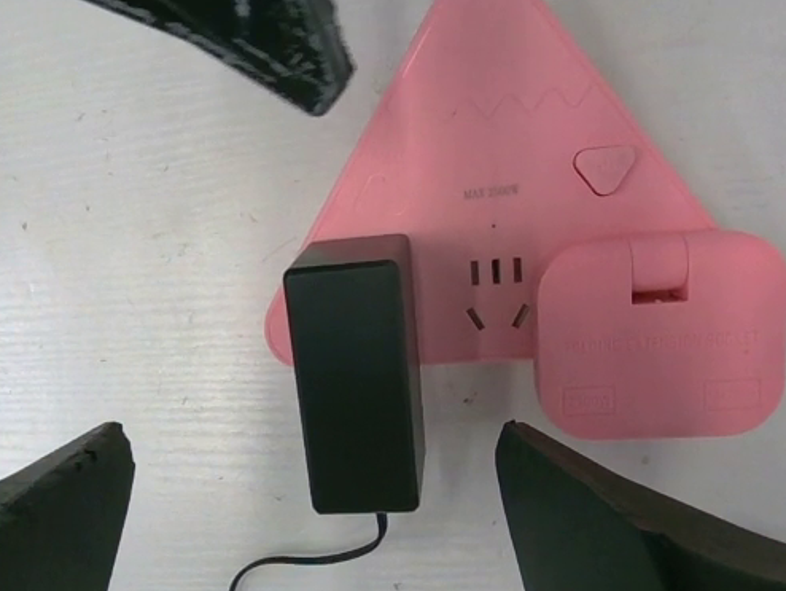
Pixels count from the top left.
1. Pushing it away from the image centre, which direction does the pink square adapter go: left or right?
right
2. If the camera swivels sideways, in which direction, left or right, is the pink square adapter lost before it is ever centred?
left
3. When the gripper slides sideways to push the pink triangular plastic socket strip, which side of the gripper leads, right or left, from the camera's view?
right
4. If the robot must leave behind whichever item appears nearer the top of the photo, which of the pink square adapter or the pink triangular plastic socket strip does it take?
the pink square adapter
